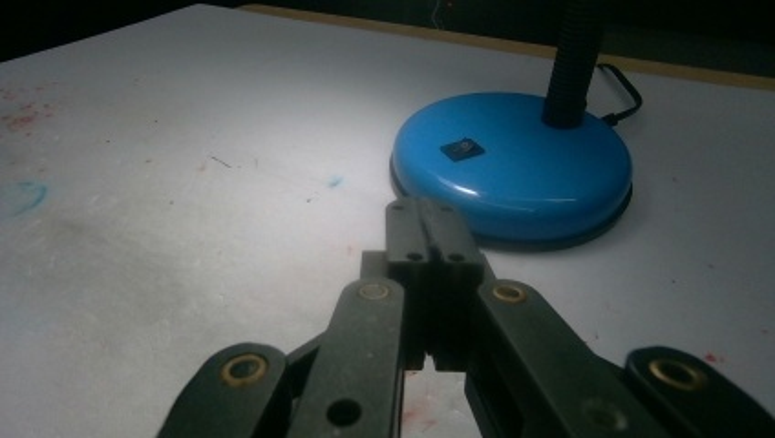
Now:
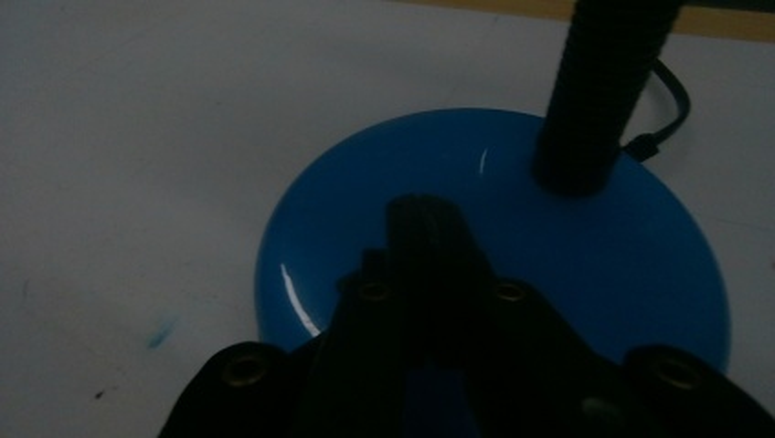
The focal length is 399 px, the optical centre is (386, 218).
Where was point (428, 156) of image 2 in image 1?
[485, 109]
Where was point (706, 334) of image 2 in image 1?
[615, 176]
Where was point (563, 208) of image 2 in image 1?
[555, 132]
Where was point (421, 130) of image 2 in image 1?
[481, 99]
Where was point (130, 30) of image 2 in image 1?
[281, 48]
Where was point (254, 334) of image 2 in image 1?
[386, 185]
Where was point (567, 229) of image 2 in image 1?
[556, 138]
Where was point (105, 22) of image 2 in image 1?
[262, 43]
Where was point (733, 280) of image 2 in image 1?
[649, 182]
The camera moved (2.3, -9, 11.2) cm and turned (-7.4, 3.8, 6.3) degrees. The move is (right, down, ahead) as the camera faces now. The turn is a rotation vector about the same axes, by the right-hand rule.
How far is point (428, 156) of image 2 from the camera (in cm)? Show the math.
In image 1: (485, 109)
Lens distortion: small
With the camera's turn undone = (485, 109) rotated by (7.4, -3.8, -6.3) degrees = (445, 44)
Disparity in y = 44 - 156 = -112 px
Pixels from centre = 44 - 218 = -174 px
Depth = (focal length · move down - pixels from centre · move ahead) / disparity = (399 · (-9) - (-174) · 11.2) / (-112) = (-3591 - (-1948.8)) / (-112) = -1642.2 / (-112) = 14.7 cm
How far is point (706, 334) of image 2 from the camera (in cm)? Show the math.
In image 1: (615, 176)
Lens distortion: small
With the camera's turn undone = (615, 176) rotated by (7.4, -3.8, -6.3) degrees = (578, 102)
Disparity in y = 102 - 334 = -232 px
Pixels from centre = 102 - 218 = -116 px
Depth = (focal length · move down - pixels from centre · move ahead) / disparity = (399 · (-9) - (-116) · 11.2) / (-232) = (-3591 - (-1299.2)) / (-232) = -2291.8 / (-232) = 9.9 cm
